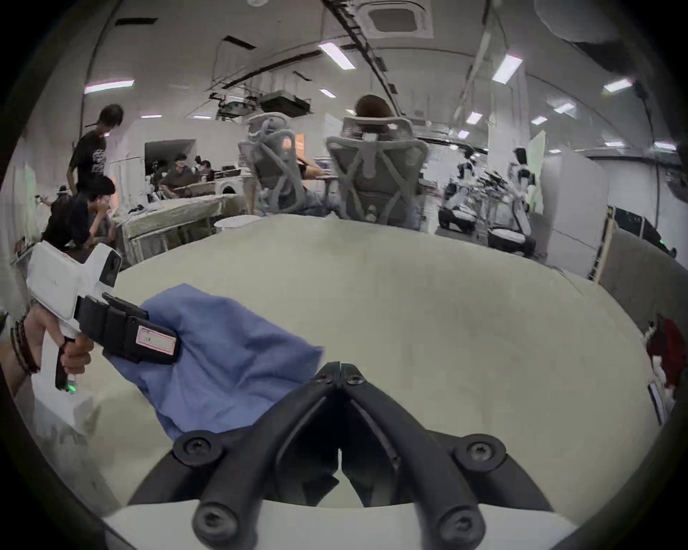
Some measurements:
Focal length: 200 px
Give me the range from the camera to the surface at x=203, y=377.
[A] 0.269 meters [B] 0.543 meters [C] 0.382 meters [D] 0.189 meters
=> D
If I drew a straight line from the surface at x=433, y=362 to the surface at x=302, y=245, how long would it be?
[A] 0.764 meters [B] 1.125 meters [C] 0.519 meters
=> C
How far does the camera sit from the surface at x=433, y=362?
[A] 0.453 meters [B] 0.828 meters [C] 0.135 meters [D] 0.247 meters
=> D
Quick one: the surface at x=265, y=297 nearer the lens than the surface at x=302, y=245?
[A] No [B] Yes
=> B
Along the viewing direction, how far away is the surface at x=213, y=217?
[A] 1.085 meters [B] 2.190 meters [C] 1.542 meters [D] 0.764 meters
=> C
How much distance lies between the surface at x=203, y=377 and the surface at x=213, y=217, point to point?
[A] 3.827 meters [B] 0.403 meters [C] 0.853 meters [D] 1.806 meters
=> D
